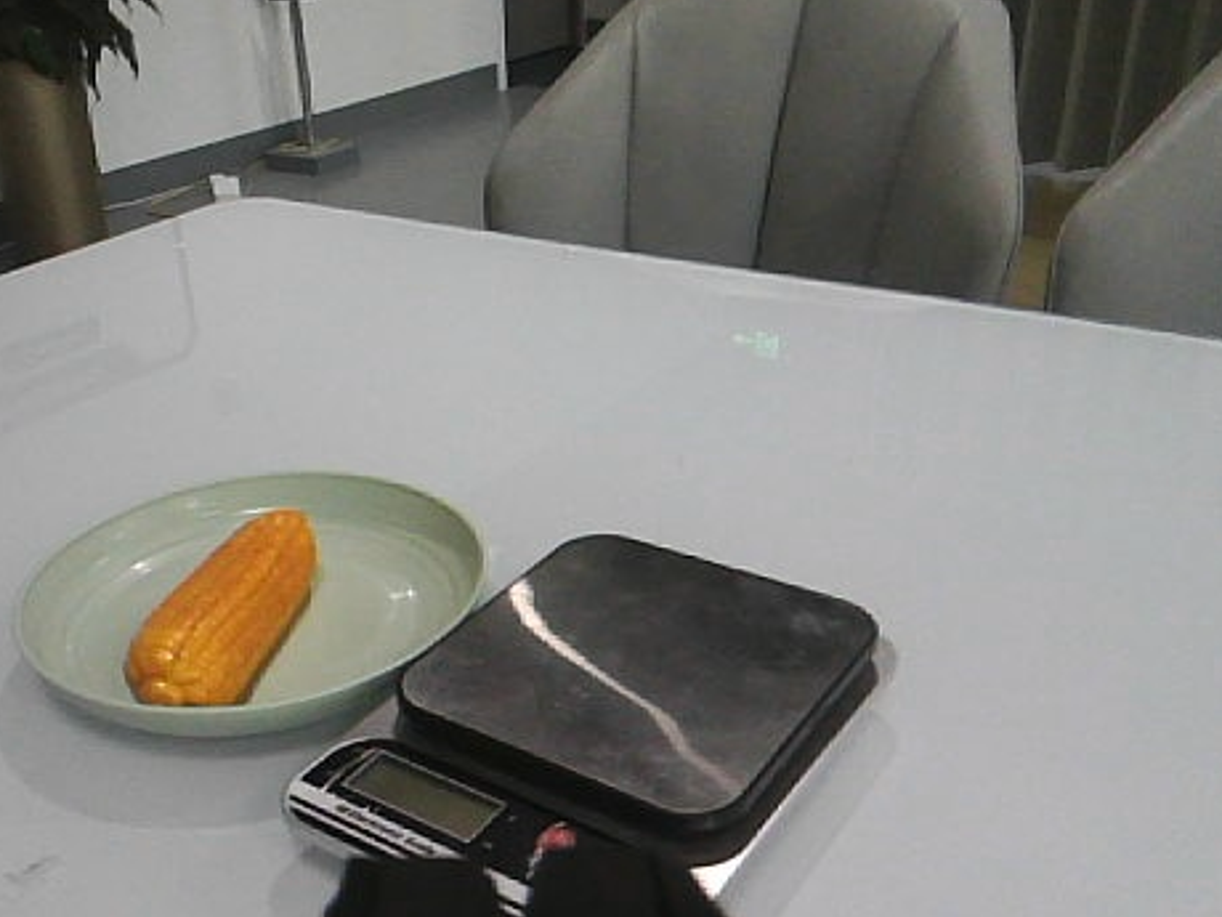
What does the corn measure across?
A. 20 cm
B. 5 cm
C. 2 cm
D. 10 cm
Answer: B
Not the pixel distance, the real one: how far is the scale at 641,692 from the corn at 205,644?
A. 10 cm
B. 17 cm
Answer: B
